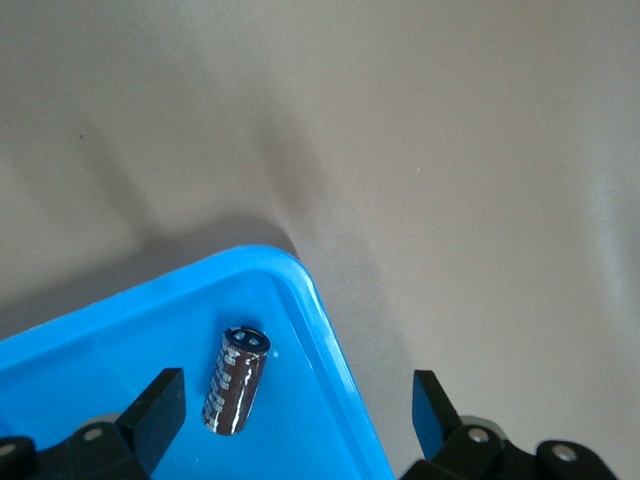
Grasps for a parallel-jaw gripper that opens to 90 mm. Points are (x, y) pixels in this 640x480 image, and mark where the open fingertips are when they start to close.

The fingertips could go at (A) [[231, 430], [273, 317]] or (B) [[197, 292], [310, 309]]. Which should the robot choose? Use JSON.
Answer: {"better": "A", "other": "misses"}

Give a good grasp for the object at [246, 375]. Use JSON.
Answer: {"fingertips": [[196, 364], [273, 379]]}

